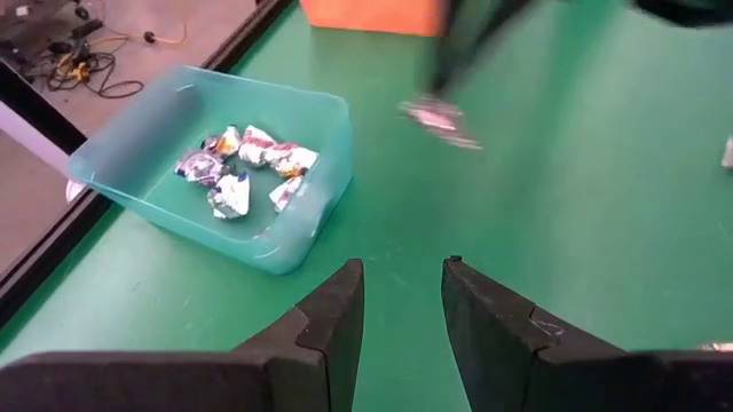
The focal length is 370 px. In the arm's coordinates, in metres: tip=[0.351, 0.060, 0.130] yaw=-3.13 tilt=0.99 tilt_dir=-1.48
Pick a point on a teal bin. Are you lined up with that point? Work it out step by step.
Teal bin: at (149, 137)
Spot straight below the gripper: (416, 375)
Offset right in the image ~ -0.214 m
Offset up in the image ~ 0.187 m
Image right, in the arm's axes = (cos(yaw), sin(yaw)) = (cos(-3.13), sin(-3.13)) = (-1.000, -0.012)
Image up, in the arm's axes = (-sin(yaw), cos(yaw)) = (0.012, -1.000)
Move = offset right * image right + offset up * image up = -0.214 * (-1.000, -0.012) + 0.187 * (0.012, -1.000) = (0.216, -0.184) m
Goal = tip + move = (0.351, 0.060) + (0.216, -0.184) = (0.567, -0.124) m
Length of the move = sqrt(0.216**2 + (-0.184)**2) = 0.284 m
Lined up (within 0.02 m)? 0.284 >= 0.02, so no
